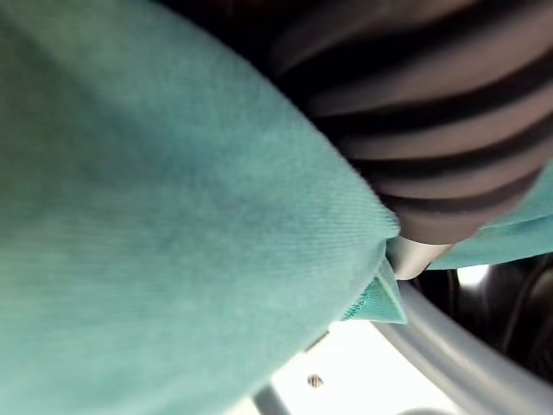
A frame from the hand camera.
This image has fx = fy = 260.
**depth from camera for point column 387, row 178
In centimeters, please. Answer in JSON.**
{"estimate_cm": 6.4}

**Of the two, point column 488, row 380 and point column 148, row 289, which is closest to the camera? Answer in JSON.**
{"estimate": "point column 148, row 289"}

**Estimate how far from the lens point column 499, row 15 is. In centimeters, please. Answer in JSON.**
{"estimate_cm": 4.2}

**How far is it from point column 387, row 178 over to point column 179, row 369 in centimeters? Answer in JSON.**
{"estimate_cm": 6.7}

